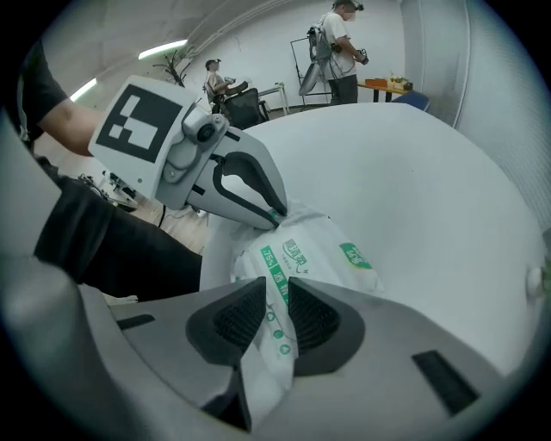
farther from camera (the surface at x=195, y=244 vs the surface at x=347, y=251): surface at x=195, y=244
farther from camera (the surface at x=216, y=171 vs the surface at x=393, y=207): surface at x=393, y=207
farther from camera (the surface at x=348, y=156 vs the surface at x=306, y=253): surface at x=348, y=156
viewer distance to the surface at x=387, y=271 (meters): 0.12
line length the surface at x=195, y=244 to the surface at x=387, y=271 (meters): 1.82
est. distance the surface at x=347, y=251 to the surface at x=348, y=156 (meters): 0.23
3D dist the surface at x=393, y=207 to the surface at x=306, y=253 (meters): 0.17
